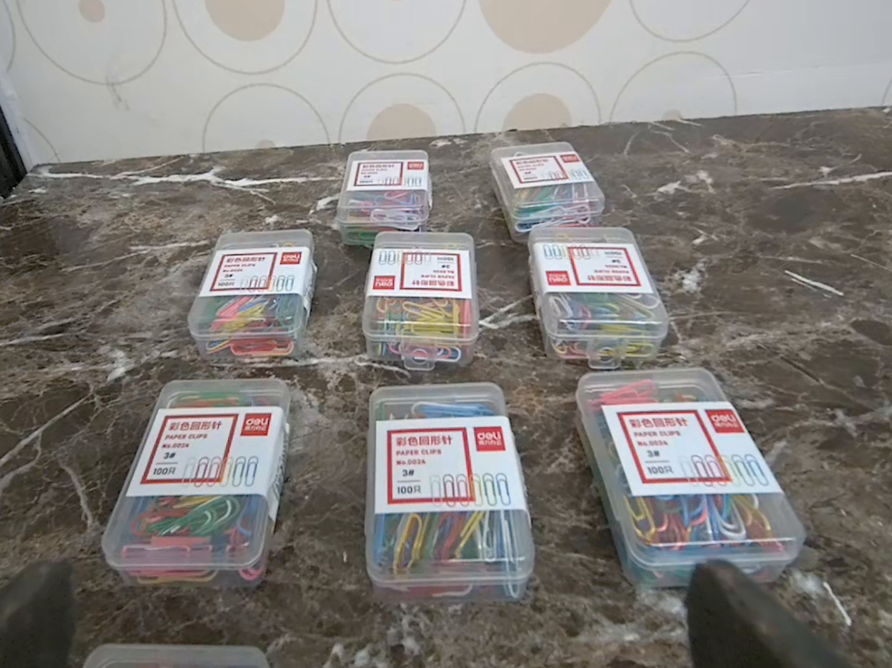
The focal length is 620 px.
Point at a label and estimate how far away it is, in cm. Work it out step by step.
Location: (448, 460)
Endpoints: (374, 468), (519, 461)
Apparent size = sqrt((519 - 374)**2 + (468 - 461)**2) = 145 px
Real size ~ 4.9 cm
Distance from the camera = focal length * real size / apparent size = 620 * 4.9 / 145 = 21.0 cm
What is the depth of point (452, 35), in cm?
46.8
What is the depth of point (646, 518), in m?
0.191
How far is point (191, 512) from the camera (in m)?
0.200
